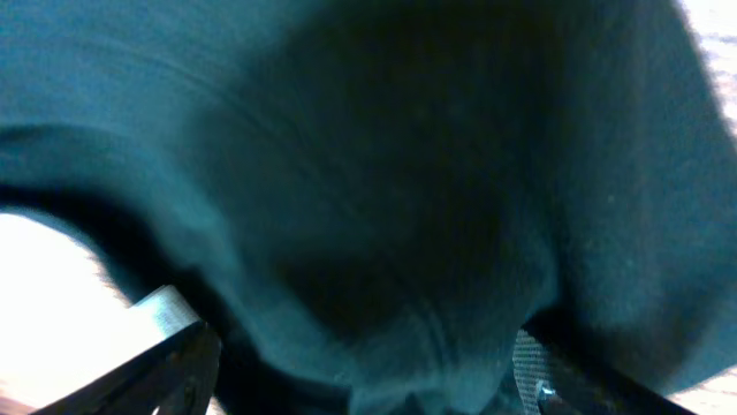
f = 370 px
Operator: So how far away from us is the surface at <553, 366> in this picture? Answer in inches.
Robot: 3.0
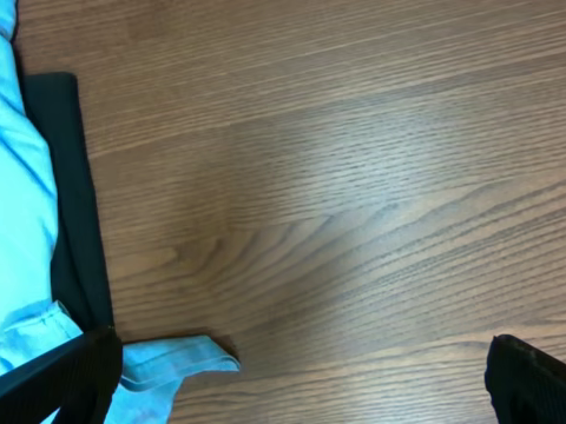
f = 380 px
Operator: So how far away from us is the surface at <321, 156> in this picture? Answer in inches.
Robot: 12.5
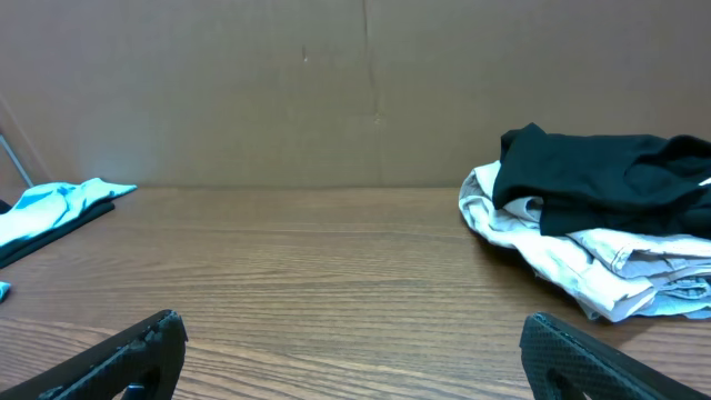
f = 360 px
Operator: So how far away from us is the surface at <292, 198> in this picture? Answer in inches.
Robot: 25.8
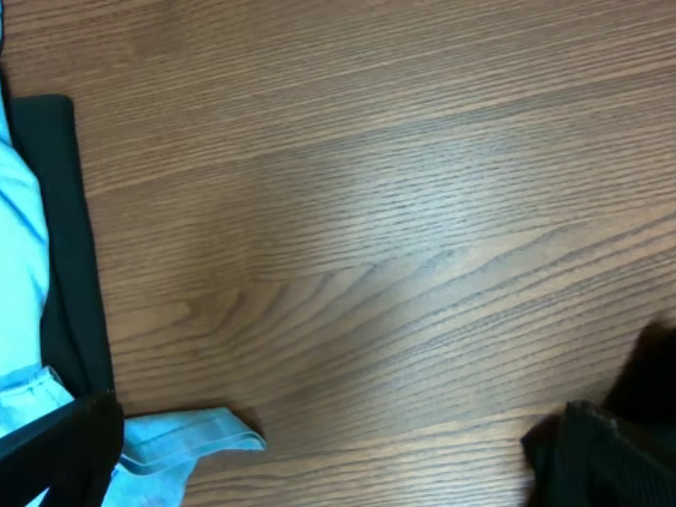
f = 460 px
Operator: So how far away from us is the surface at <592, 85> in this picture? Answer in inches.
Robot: 12.4
